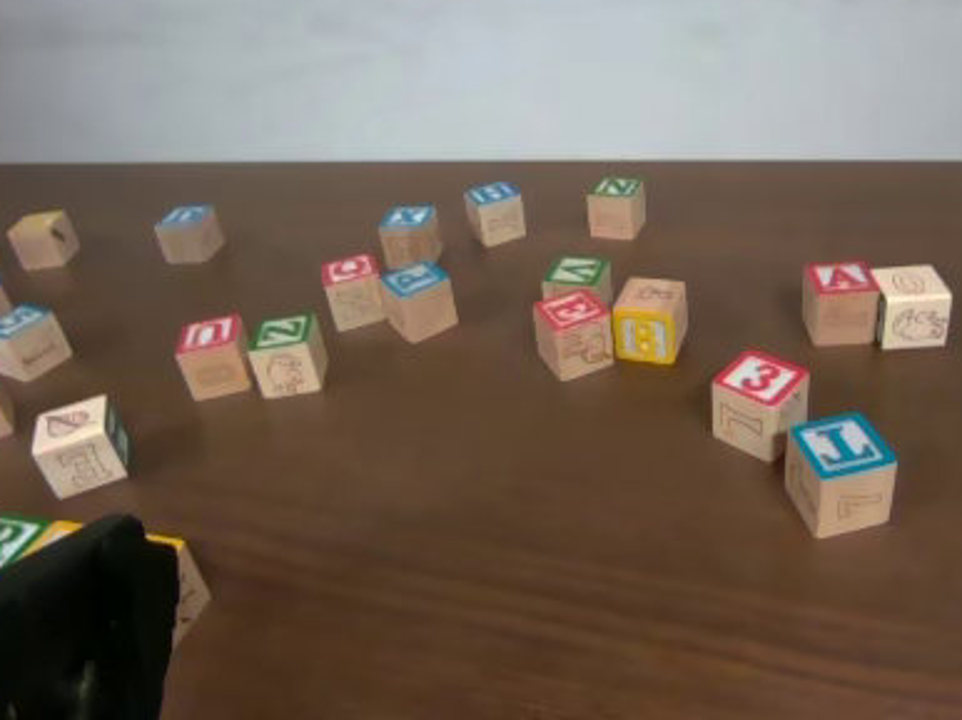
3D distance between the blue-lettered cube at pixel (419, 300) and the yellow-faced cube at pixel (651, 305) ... 128 mm.
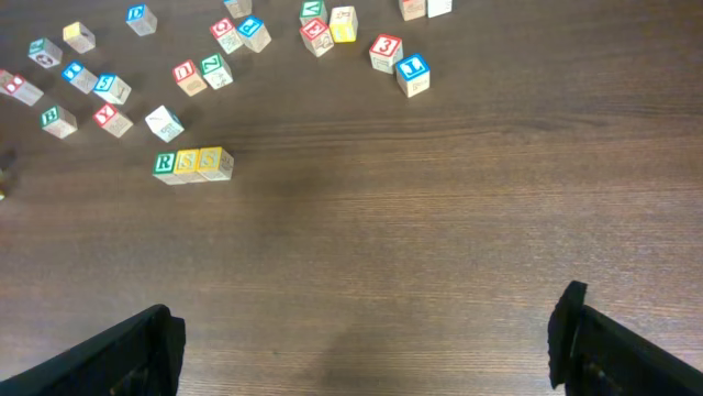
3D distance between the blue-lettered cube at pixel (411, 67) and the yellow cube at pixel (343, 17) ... 127 mm.
